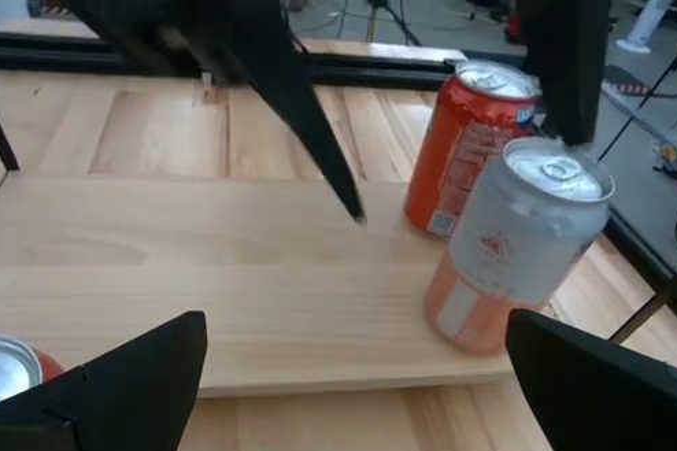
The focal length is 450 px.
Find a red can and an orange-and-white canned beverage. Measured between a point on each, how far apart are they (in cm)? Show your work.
Red can: pixel (485, 102), depth ≈ 28.2 cm
Orange-and-white canned beverage: pixel (535, 214), depth ≈ 22.0 cm
Gap in the image plane ≈ 7.7 cm
Depth gap = 28.2 - 22.0 = 6.2 cm
Straight-line distance = √(gap in the image plane² + depth gap²) = √(7.7² + 6.2²) = 9.9 cm
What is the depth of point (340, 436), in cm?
28.0
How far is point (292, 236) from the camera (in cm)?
34.5
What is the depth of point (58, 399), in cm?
6.3
